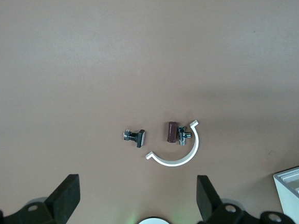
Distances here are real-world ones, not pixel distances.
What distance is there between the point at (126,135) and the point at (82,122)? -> Around 14.8 centimeters
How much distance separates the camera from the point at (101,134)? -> Around 64.2 centimeters
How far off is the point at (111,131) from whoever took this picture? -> Around 63.9 centimeters
